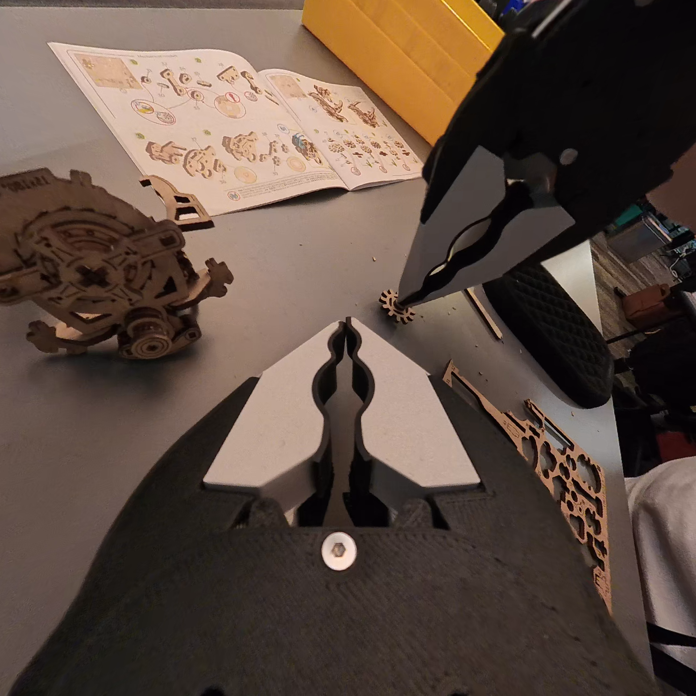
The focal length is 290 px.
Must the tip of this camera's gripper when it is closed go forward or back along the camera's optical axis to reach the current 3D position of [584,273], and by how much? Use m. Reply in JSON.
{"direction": "forward", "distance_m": 0.314}

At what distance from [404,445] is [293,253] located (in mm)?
164

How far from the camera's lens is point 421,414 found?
0.268 ft

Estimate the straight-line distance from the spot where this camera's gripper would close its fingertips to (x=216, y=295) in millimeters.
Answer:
64

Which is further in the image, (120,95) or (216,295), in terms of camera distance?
(120,95)

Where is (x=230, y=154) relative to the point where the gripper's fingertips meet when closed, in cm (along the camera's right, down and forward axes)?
(-8.3, -12.2, 5.4)

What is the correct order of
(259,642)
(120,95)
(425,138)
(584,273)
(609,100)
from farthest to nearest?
(584,273) → (425,138) → (120,95) → (609,100) → (259,642)

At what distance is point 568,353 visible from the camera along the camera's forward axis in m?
0.28

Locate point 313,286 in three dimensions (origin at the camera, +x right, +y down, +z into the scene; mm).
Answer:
(-23, -42, 197)

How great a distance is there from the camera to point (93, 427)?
11.4 centimetres

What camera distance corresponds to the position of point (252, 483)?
6.5 centimetres

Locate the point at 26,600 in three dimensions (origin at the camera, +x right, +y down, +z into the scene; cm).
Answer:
(-9.9, 7.8, 9.0)

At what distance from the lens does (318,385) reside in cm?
9.5

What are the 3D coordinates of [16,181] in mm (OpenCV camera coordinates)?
(-83, -42, 73)

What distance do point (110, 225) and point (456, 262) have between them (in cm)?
16.2

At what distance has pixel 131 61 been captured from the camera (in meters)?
0.20

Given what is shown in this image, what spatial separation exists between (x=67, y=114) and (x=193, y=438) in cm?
21.4

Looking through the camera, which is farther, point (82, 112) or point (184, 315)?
point (82, 112)

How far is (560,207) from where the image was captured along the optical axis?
13.8cm

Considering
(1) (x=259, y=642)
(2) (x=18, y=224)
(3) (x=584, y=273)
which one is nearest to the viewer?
(1) (x=259, y=642)

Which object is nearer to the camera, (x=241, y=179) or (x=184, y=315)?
(x=184, y=315)

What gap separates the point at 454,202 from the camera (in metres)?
0.14

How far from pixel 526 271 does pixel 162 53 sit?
372 mm

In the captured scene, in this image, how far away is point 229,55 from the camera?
0.24m

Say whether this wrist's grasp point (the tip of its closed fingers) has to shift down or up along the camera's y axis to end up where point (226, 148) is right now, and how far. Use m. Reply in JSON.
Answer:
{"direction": "up", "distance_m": 0.127}

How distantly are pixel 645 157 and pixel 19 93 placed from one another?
30.3 cm

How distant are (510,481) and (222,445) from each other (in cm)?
6.8
